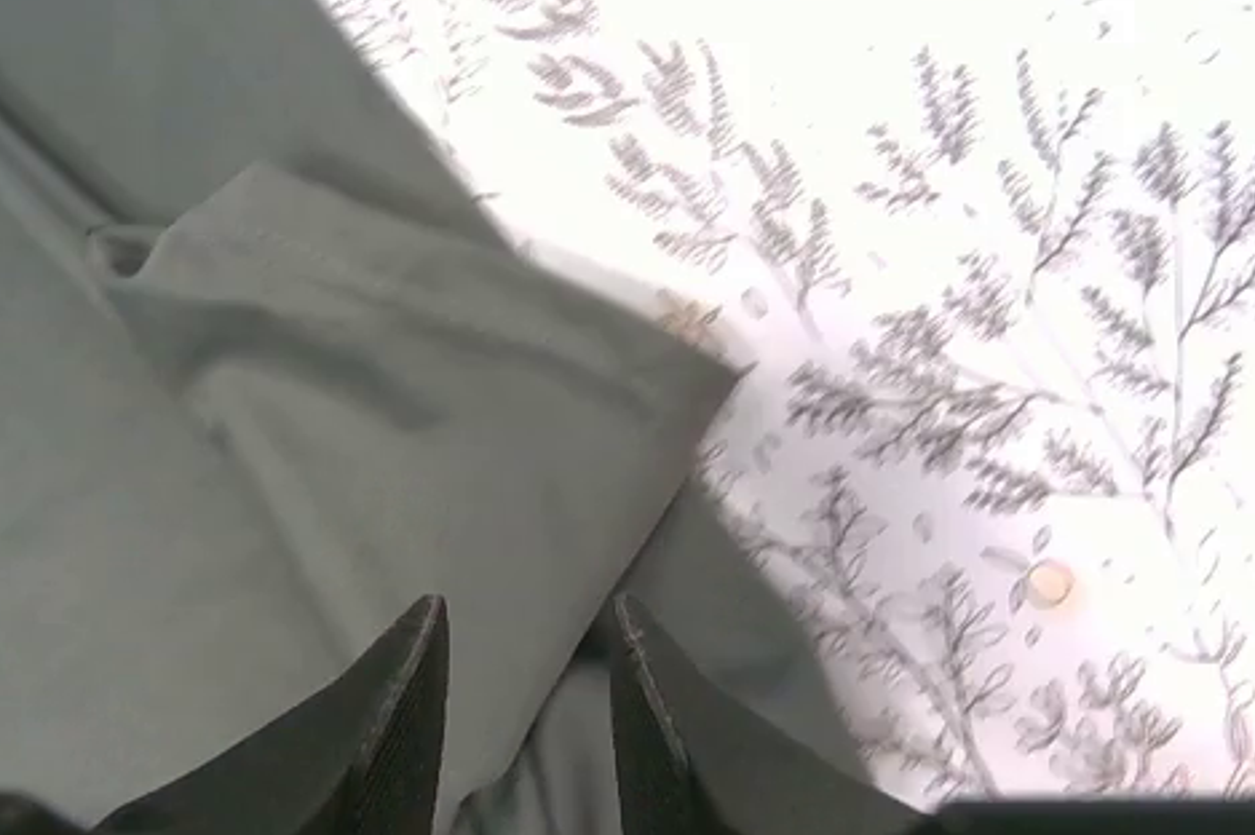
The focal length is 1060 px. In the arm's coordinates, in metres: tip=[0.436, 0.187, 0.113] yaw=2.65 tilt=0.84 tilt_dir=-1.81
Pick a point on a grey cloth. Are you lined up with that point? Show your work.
Grey cloth: pixel (62, 477)
Where the gripper would land if lowered vertically: (639, 541)
Gap right in the image: about -0.159 m
Gap up in the image: about 0.011 m
Image right, in the arm's axes = (cos(yaw), sin(yaw)) = (cos(2.65), sin(2.65)) = (-0.882, 0.472)
Image up, in the arm's axes = (-sin(yaw), cos(yaw)) = (-0.472, -0.882)
Move = gap right * image right + gap up * image up = -0.159 * (-0.882, 0.472) + 0.011 * (-0.472, -0.882) = (0.135, -0.085) m
New position = tip + move = (0.436, 0.187) + (0.135, -0.085) = (0.571, 0.102) m
Distance to move = sqrt(0.135^2 + (-0.085)^2) = 0.160 m
Lined up (within 0.02 m)? 0.160 >= 0.02, so no
